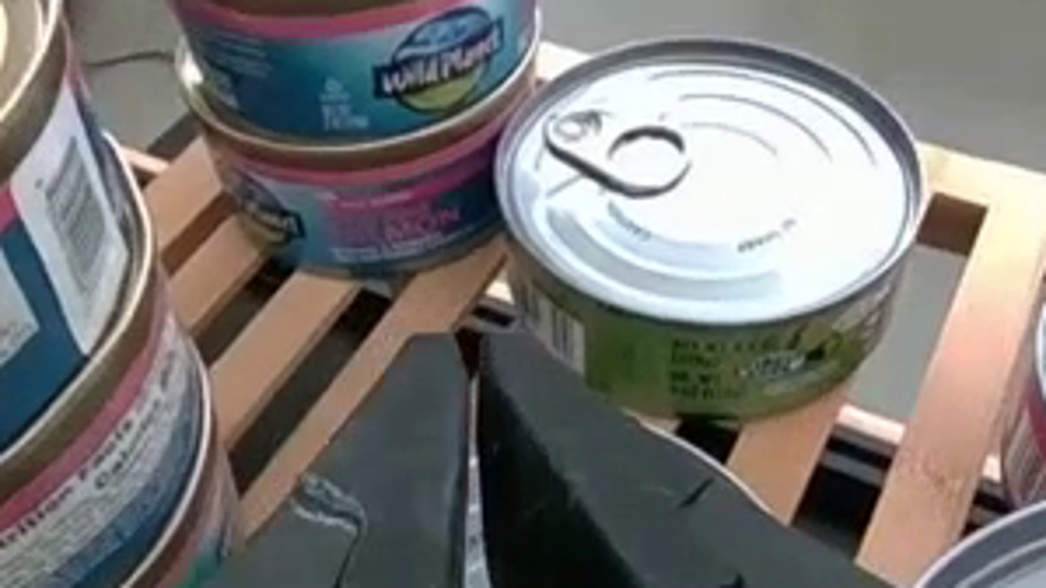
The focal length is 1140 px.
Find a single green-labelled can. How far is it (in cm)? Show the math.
Position in the image: (732, 243)
Edge pixels: (504, 135), (883, 332)
Apparent span = sqrt((883 - 504)^2 + (332 - 135)^2) = 427 px
Physical span: about 8.6 cm
Distance = focal length * physical span / apparent span = 1140 * 8.6 / 427 = 23.0 cm
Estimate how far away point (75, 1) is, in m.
2.358
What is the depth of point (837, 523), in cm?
22.9
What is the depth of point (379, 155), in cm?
23.9
